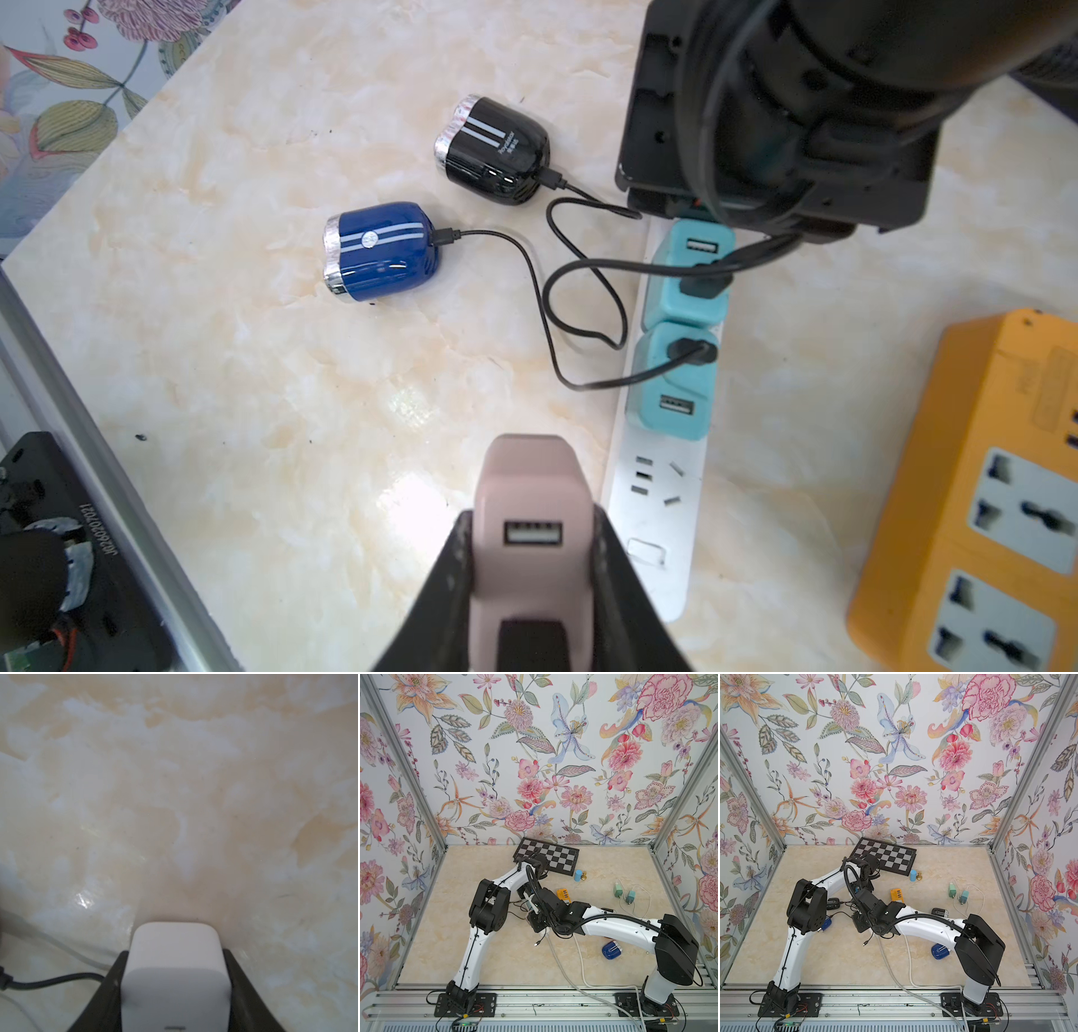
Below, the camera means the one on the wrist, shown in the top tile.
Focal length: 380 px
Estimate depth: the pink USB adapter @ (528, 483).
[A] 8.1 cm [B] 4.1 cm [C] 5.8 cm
A

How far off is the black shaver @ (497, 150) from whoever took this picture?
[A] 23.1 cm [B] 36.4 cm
A

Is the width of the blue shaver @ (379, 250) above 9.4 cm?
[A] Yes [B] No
B

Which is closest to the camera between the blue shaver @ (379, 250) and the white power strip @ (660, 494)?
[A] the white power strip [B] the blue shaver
A

